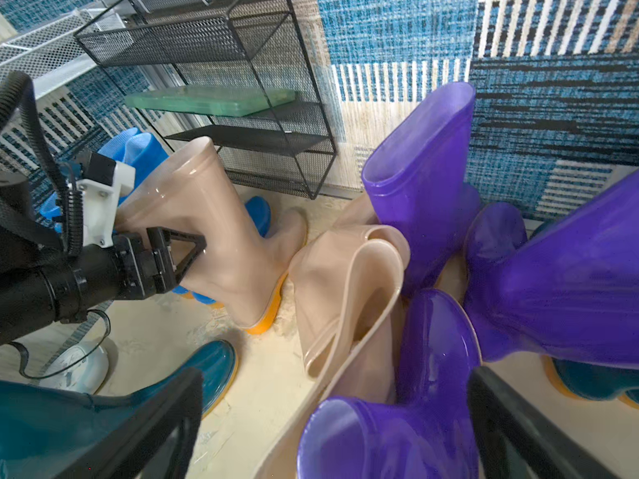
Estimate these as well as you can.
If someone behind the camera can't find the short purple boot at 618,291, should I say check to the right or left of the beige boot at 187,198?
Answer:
Right
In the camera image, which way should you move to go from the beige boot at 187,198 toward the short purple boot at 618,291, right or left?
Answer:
Right
